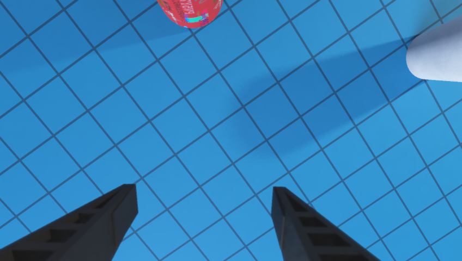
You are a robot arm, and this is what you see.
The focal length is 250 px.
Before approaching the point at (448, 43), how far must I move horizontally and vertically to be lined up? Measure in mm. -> right: 206, then up: 77
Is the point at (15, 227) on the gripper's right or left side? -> left
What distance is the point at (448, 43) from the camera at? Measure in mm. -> 220
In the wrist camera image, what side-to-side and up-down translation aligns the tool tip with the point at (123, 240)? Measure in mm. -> left: 114, then down: 141
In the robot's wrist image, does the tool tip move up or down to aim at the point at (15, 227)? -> down
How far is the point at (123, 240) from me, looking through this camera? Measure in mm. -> 291
